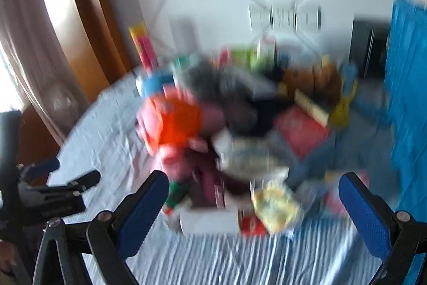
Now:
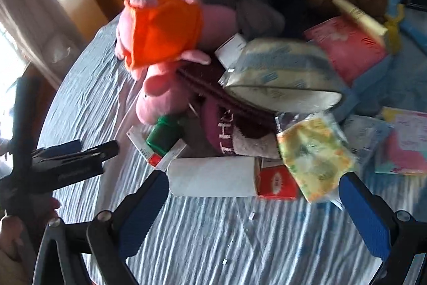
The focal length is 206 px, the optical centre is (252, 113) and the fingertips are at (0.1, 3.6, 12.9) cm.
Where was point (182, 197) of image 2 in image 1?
[189, 235]
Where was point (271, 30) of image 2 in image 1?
[248, 124]
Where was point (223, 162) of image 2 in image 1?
[217, 211]
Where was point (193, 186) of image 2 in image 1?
[197, 227]
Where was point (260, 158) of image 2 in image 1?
[242, 208]
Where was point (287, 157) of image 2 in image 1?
[257, 207]
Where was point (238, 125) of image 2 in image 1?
[227, 187]
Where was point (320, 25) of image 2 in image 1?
[284, 113]
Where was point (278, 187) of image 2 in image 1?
[254, 227]
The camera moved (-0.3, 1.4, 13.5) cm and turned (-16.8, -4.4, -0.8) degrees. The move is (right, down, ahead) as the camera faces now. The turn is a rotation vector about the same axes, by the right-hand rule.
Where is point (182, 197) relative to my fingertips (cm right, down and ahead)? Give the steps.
In image 1: (189, 235)
Lens distortion: too large to triangulate
Depth by eye ~ 23.4 cm
Right of the camera ~ -8.8 cm
Down from the camera ~ 10.6 cm
From the fingertips = (right, down, depth) - fingertips = (-8.8, 10.6, 23.4) - (0.1, 3.6, 12.9) = (-8.9, 7.0, 10.5) cm
If I closed now, would that point be between the fingertips? no
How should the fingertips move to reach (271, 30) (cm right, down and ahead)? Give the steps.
In image 1: (248, 124)
Lens distortion: too large to triangulate
Depth by eye ~ 26.7 cm
Right of the camera ~ 2.6 cm
Down from the camera ~ -11.6 cm
From the fingertips = (right, down, depth) - fingertips = (2.6, -11.6, 26.7) - (0.1, 3.6, 12.9) = (2.5, -15.2, 13.8) cm
If I closed now, would that point be between the fingertips? no
